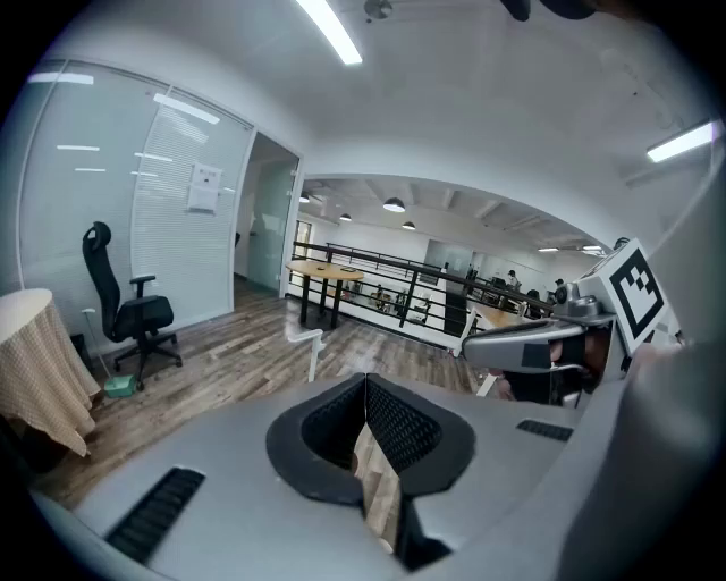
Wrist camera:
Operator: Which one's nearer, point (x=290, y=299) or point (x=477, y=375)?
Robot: point (x=477, y=375)
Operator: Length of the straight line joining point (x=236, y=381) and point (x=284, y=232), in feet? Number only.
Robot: 7.2
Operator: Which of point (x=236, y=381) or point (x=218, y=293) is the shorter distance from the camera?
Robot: point (x=236, y=381)
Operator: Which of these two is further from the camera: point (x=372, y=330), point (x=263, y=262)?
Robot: point (x=263, y=262)
